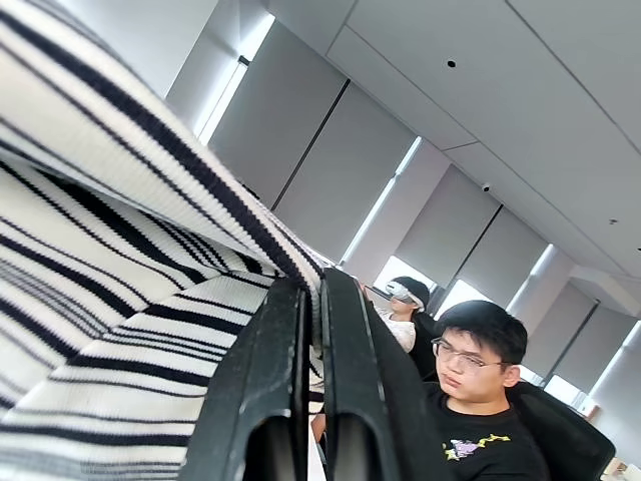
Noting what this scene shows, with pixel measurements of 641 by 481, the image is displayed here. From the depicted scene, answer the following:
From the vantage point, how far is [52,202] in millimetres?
95

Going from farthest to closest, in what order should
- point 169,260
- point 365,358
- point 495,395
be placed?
point 495,395
point 169,260
point 365,358

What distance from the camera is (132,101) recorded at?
73mm

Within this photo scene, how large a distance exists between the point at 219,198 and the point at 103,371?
0.295 feet

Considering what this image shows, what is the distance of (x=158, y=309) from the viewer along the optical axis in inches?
4.48

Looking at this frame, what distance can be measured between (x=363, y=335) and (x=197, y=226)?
50mm

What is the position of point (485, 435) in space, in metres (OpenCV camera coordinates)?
(0.408, 0.432, 0.745)

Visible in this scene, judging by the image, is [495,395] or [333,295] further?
[495,395]

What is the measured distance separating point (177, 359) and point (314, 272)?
0.232 ft

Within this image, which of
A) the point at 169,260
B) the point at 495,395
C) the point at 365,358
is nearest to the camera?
the point at 365,358

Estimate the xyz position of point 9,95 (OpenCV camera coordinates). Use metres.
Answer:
(-0.072, -0.038, 0.069)

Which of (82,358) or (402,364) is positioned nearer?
(402,364)

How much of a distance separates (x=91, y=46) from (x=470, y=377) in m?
0.920

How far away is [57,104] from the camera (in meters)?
0.072

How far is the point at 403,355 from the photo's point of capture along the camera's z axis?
6.4cm

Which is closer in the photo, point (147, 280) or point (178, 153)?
point (178, 153)

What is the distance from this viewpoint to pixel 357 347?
0.209 feet

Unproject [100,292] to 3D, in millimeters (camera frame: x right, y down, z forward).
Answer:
(-79, 12, 111)

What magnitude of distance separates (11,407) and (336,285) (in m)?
0.132

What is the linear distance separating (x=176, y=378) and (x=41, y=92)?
0.320 ft

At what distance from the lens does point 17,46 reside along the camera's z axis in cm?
6.5

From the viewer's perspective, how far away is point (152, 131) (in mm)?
74

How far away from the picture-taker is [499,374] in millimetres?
783
